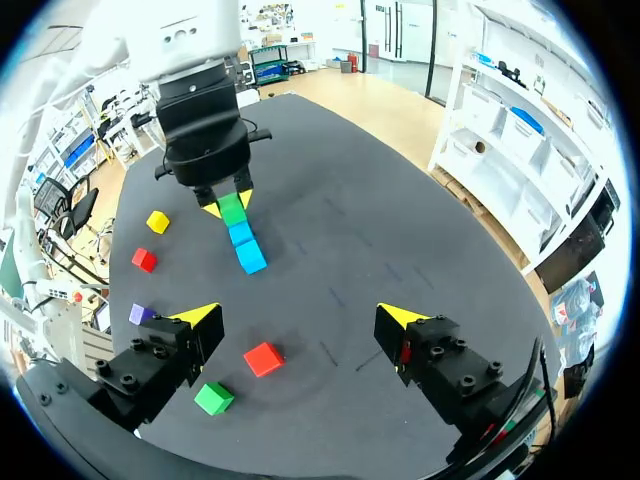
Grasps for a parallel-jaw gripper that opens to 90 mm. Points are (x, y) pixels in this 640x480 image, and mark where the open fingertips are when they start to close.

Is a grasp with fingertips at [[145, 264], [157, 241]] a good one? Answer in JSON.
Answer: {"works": false, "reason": "finger_hits_object"}

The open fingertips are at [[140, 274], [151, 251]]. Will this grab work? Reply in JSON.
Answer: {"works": true}

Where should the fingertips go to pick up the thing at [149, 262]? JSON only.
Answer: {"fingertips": [[146, 276], [149, 250]]}

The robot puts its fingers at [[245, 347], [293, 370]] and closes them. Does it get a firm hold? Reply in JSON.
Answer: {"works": true}

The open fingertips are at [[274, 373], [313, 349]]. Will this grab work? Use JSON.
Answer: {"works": false, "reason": "finger_hits_object"}

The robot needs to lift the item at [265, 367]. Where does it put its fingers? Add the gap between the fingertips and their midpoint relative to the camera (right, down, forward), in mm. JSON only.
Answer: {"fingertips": [[249, 371], [286, 348]], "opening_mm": 54, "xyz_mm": [-44, 146, 209]}

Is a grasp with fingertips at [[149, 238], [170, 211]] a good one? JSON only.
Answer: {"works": true}

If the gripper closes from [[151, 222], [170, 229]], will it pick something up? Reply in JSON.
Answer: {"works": true}

